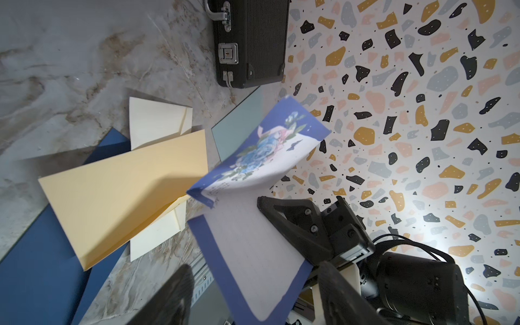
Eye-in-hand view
**Toward which side of the frame must the envelope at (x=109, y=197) be moved to get to the black case at (x=255, y=37)? Say left or right.**
Right.

**Ignoring left and right, is the envelope up or down from the black case at (x=255, y=37) in the picture?**
Down.

**If a person carried the envelope to the black case at (x=255, y=37), would they be moving it farther from the camera or closer to the camera?**
Farther.

